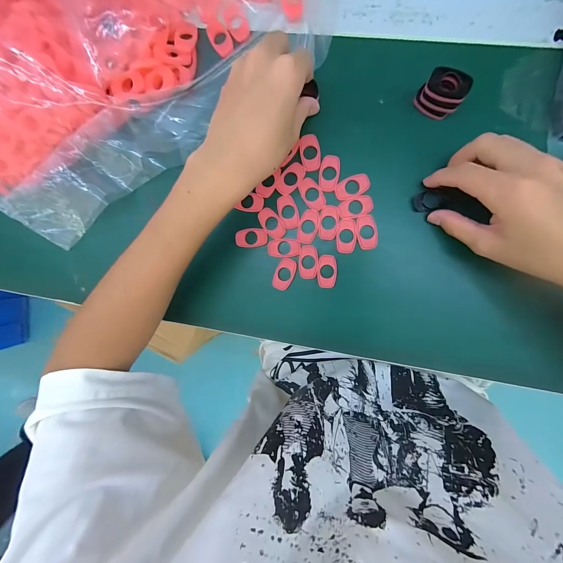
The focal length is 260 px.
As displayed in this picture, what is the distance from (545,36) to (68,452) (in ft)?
1.60

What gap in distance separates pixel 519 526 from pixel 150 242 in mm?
344

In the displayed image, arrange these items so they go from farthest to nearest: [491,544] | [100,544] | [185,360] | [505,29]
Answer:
[185,360] > [505,29] > [491,544] > [100,544]

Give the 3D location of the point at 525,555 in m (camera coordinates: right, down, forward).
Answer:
(0.167, 0.186, 0.168)

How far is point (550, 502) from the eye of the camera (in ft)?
0.60

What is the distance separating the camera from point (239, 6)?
0.25 m

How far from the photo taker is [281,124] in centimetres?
19.3

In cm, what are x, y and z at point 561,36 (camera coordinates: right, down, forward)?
(23.3, -20.2, 21.3)

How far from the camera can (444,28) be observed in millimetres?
229

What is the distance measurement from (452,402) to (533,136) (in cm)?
27.6

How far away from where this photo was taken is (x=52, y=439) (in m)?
0.19

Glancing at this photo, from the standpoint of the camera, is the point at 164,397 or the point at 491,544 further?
the point at 164,397

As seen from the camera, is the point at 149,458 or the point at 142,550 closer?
the point at 142,550

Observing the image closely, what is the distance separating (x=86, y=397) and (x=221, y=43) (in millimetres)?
333

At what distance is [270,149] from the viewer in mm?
196

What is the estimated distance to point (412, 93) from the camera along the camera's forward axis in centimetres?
23.3

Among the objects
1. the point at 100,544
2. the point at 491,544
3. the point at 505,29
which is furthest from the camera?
the point at 505,29

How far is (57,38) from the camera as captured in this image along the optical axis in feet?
0.78

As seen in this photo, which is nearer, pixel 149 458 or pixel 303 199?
pixel 149 458

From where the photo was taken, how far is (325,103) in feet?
0.81

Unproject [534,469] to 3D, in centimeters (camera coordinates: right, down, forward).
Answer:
(20.6, 15.2, 20.1)

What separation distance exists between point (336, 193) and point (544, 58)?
7.94 inches

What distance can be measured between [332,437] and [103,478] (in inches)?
7.46
